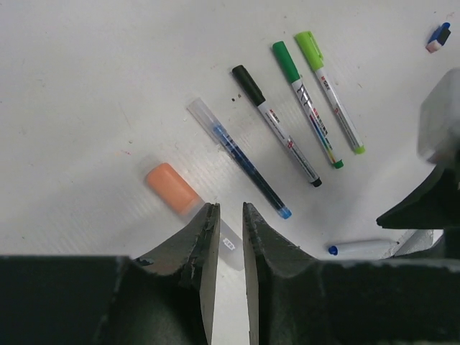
[request] If you subtract the horizontal image position of the orange cap @ column 163, row 179 from that of the blue cap @ column 333, row 249, measured from the left edge, is the result positive?
a) no
b) yes
[reply] b) yes
[request] Once the picture is given a quarter turn to the left, is the orange cap @ column 163, row 179 positioned higher or lower than the blue cap @ column 333, row 249?
a) lower
b) higher
[reply] a) lower
[request] Sorting the blue cap @ column 333, row 249 and the orange cap @ column 163, row 179 by pixel row counted from the top, smallest first, which ends up first in the list: the orange cap @ column 163, row 179 or the blue cap @ column 333, row 249?
a) the orange cap
b) the blue cap
[reply] a) the orange cap
